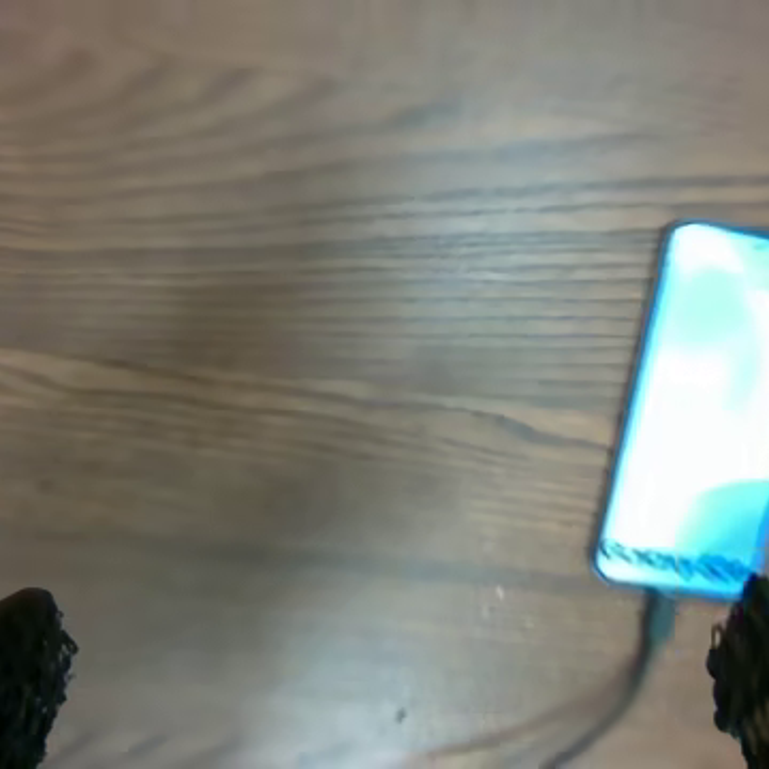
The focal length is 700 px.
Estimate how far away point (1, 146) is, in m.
0.271
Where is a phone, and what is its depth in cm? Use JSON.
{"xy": [750, 285], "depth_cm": 28.9}
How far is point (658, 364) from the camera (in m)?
0.291
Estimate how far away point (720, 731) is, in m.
0.325
